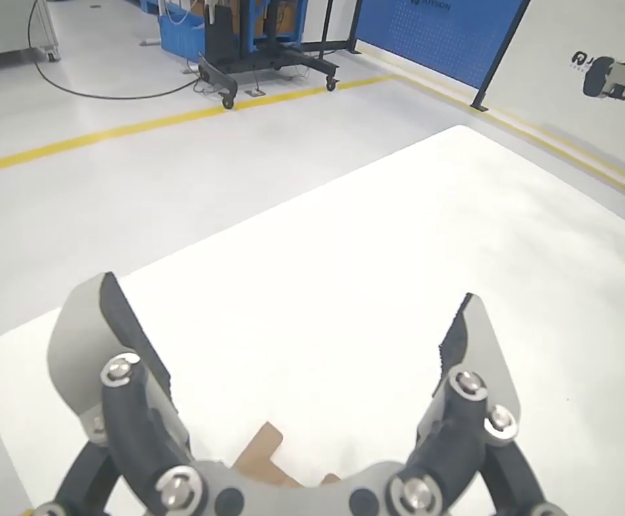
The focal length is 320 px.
Comparing the spot at (374, 91) and the spot at (33, 212), the smaller distance from the camera belongs to the spot at (33, 212).
The range from the camera to the spot at (565, 99) is 2.52 m.
The spot at (461, 129) sits 0.81 m from the camera.
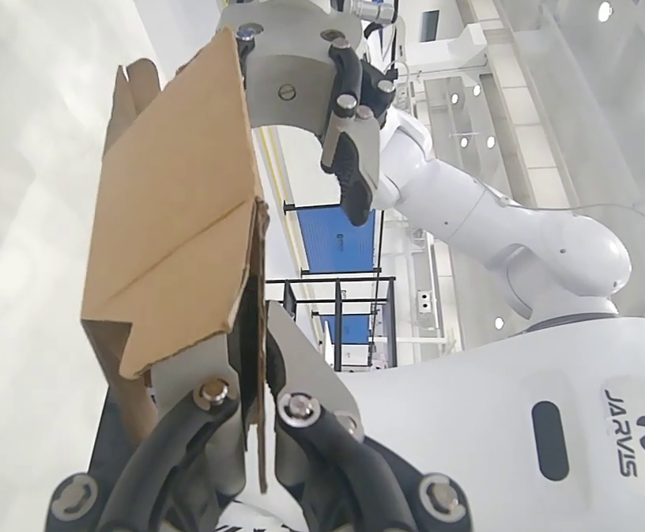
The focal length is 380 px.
Comparing the spot at (351, 318) and the spot at (533, 399), the smaller distance from the camera belongs to the spot at (533, 399).
The range from the camera to the spot at (439, 331) is 5.35 m.
The spot at (484, 92) sits 5.74 m from the camera.
